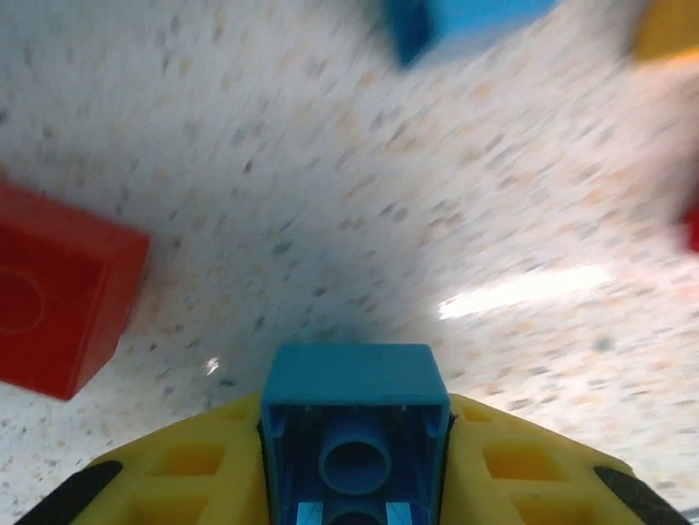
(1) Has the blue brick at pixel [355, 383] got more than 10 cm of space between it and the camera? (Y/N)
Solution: N
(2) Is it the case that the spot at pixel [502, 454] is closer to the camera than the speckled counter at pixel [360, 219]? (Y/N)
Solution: Y
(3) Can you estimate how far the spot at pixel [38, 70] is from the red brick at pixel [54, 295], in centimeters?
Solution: approx. 4.8 cm
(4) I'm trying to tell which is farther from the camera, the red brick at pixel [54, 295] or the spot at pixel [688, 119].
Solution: the spot at pixel [688, 119]
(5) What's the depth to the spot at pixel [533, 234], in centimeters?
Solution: approx. 10.4 cm
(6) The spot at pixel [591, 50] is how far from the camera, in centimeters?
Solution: approx. 9.4 cm
